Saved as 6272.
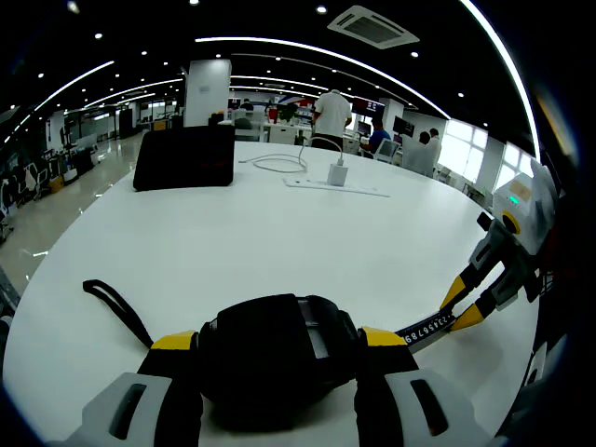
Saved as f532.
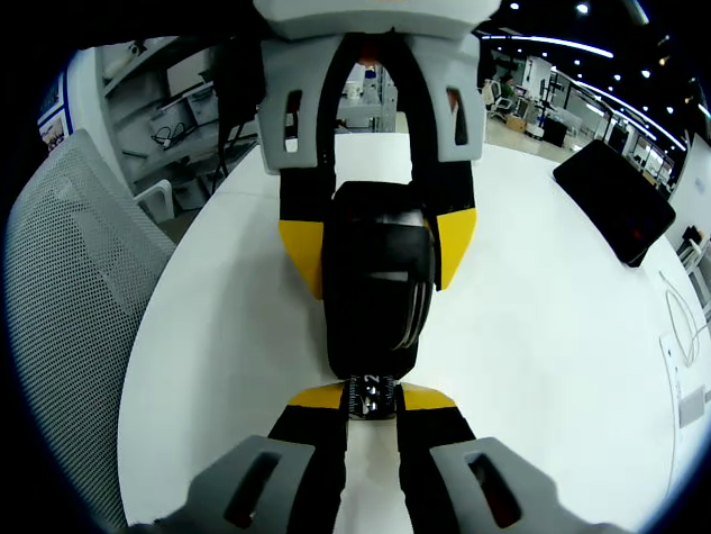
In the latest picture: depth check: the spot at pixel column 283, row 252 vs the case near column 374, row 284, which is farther the spot at pixel column 283, row 252
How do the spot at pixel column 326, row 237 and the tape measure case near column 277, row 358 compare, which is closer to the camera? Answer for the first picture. the tape measure case near column 277, row 358
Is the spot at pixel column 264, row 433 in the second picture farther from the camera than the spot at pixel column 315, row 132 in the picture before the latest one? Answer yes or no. no
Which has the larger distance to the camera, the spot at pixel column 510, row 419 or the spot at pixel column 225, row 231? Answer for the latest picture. the spot at pixel column 225, row 231
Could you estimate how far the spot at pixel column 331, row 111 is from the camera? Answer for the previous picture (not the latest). 100.3 in
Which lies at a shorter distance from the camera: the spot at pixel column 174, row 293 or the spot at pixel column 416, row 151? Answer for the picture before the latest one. the spot at pixel column 174, row 293
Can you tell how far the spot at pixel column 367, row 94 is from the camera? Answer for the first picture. 194.4 in
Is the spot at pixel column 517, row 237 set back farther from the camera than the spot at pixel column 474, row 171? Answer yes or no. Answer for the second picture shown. no
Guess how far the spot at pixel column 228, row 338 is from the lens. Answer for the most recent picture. 5.7 in
